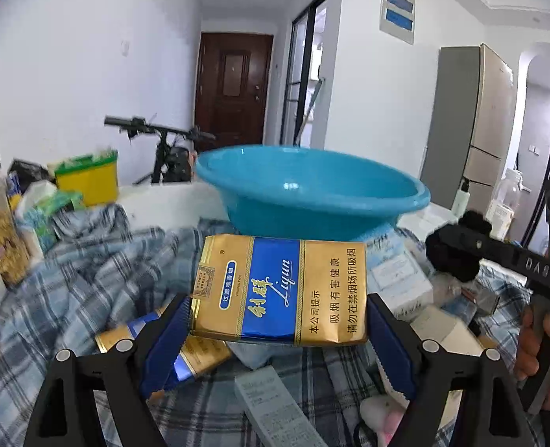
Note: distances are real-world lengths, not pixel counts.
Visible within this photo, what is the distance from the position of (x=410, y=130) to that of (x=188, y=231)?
6.258 ft

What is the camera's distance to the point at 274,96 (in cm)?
332.6

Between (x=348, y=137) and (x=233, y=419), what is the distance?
1708 millimetres

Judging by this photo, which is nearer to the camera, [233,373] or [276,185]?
[233,373]

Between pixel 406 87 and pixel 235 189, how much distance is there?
185.2cm

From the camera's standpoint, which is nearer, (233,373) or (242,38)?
(233,373)

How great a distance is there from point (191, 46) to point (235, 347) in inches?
141.61

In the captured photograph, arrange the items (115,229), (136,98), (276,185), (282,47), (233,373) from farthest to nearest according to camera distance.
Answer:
1. (282,47)
2. (136,98)
3. (276,185)
4. (115,229)
5. (233,373)

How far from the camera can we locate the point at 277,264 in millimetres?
120

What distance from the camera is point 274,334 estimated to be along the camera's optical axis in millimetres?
102

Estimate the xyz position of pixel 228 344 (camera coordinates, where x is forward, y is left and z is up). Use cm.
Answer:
(16.0, 3.5, -8.9)

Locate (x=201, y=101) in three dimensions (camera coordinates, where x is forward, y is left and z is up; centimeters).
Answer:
(354.1, 122.6, 204.7)

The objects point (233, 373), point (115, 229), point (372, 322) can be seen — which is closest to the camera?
point (372, 322)

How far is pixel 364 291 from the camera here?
4.26 inches

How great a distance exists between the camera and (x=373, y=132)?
5.116ft

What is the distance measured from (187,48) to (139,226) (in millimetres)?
3087

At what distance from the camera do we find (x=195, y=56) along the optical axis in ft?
9.72

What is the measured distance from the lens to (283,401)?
0.393ft

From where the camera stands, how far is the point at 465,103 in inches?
45.58

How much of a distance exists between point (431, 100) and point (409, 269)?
202.4 cm

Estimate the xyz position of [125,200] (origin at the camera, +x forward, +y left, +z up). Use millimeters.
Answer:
(416, 300, 47)

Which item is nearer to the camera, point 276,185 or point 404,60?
point 276,185

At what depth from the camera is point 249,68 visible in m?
3.40
